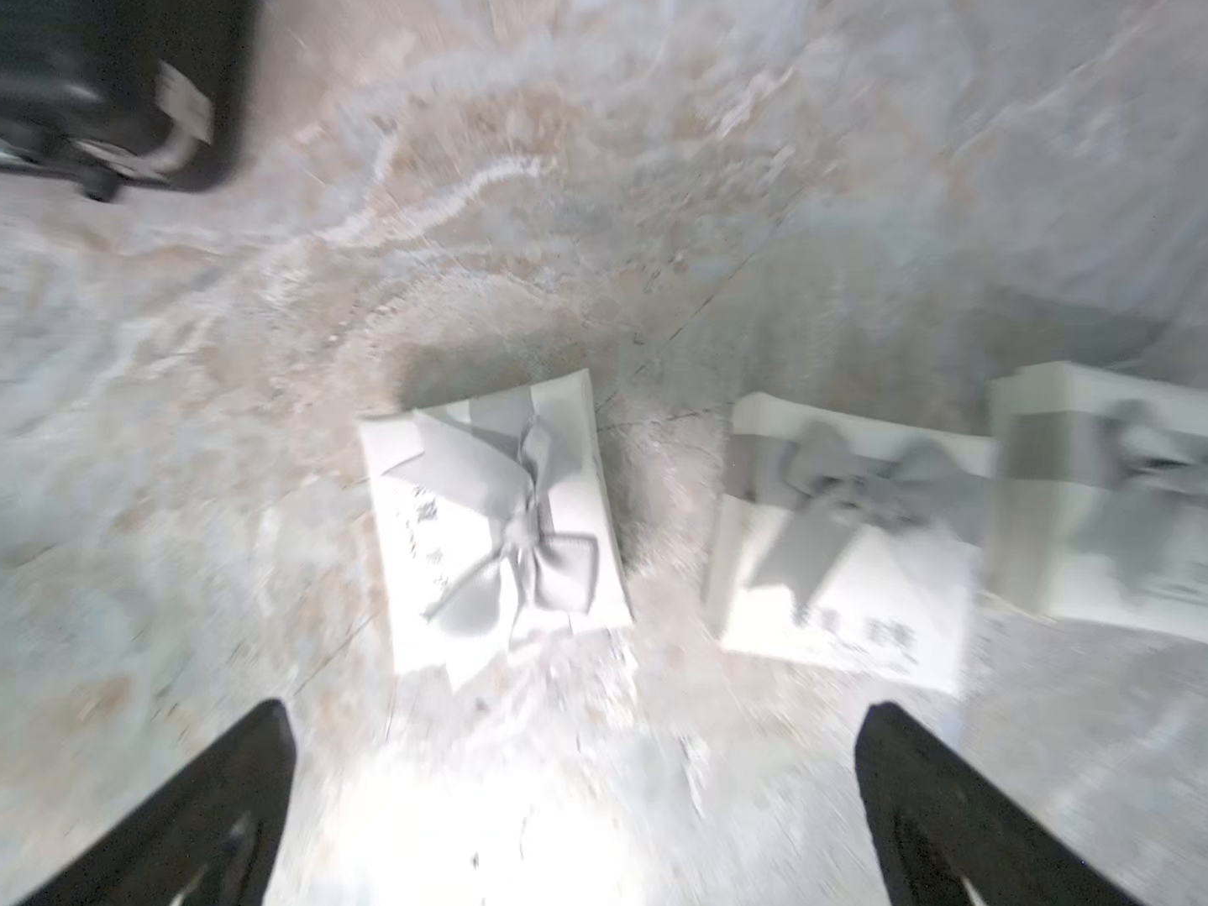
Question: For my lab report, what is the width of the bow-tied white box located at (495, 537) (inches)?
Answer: roughly 2.9 inches

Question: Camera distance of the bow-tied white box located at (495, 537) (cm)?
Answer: 18.0 centimetres.

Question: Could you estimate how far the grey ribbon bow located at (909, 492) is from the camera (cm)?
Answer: About 17.4 centimetres.

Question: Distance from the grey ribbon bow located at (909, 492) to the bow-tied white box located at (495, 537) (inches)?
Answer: Roughly 5.1 inches in a straight line.

